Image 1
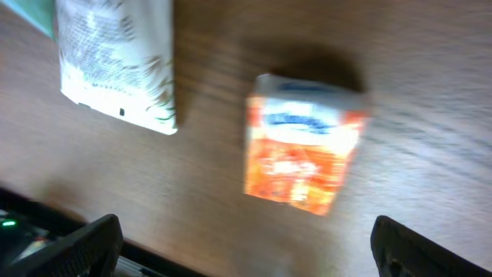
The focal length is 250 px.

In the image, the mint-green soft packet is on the left.
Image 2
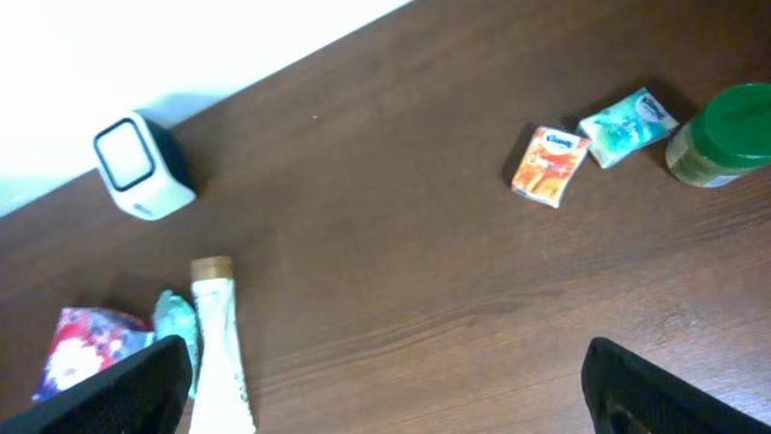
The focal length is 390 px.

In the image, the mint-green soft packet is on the left.
